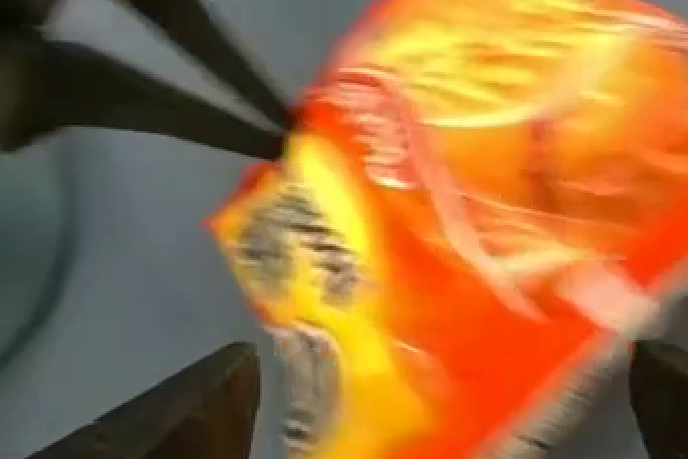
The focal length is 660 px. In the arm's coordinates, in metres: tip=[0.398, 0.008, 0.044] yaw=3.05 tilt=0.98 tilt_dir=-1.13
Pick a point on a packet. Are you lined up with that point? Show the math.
Packet: at (548, 145)
Spot straight below the gripper: (503, 391)
Gap right in the image ≈ 0.015 m
Gap up in the image ≈ 0.046 m
Image right, in the arm's axes = (cos(yaw), sin(yaw)) = (cos(3.05), sin(3.05)) = (-0.996, 0.091)
Image up, in the arm's axes = (-sin(yaw), cos(yaw)) = (-0.091, -0.996)
Move = gap right · image right + gap up · image up = 0.015 · (-0.996, 0.091) + 0.046 · (-0.091, -0.996) = (-0.019, -0.044) m
Goal = tip + move = (0.398, 0.008) + (-0.019, -0.044) = (0.379, -0.036) m
Length of the move = √((-0.019)² + (-0.044)²) = 0.048 m
Lined up (within 0.02 m)? 0.048 ≥ 0.02, so no
